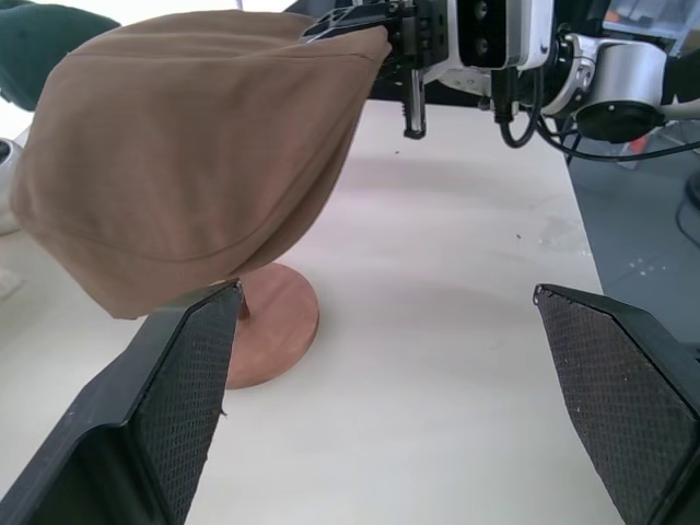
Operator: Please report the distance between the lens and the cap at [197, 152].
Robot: 0.20 metres
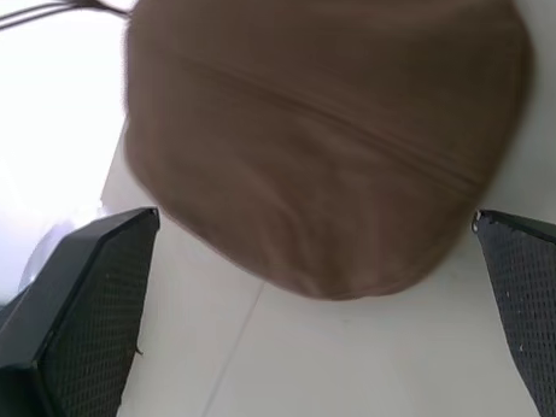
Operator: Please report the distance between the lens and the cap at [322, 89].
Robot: 0.20 metres
